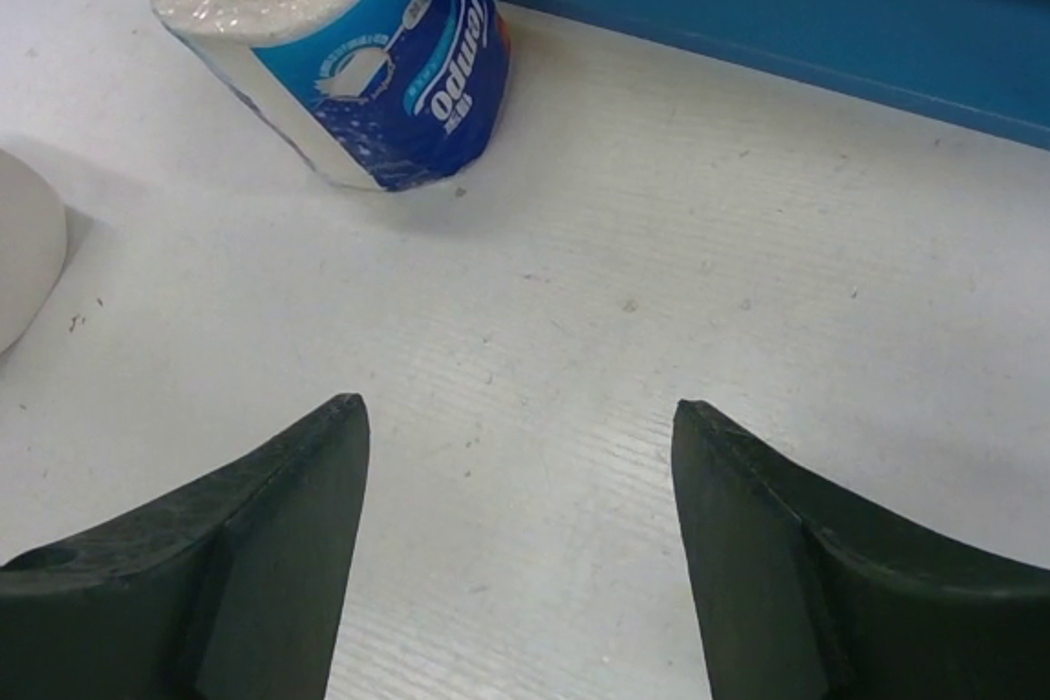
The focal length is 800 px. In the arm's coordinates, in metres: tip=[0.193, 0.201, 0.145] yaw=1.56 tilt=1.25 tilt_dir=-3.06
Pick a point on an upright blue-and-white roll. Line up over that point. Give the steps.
Upright blue-and-white roll: pixel (332, 35)
Spot straight below the gripper: (637, 512)
Error right in the image: about -0.079 m
Error up in the image: about 0.144 m
Image right, in the arm's axes = (cos(yaw), sin(yaw)) = (cos(1.56), sin(1.56)) = (0.011, 1.000)
Image up, in the arm's axes = (-sin(yaw), cos(yaw)) = (-1.000, 0.011)
Move = error right * image right + error up * image up = -0.079 * (0.011, 1.000) + 0.144 * (-1.000, 0.011) = (-0.145, -0.077) m
Goal = tip + move = (0.193, 0.201) + (-0.145, -0.077) = (0.048, 0.124) m
Length of the move = sqrt((-0.145)^2 + (-0.077)^2) = 0.164 m
Lined up before moving (within 0.02 m)? 0.164 >= 0.02, so no
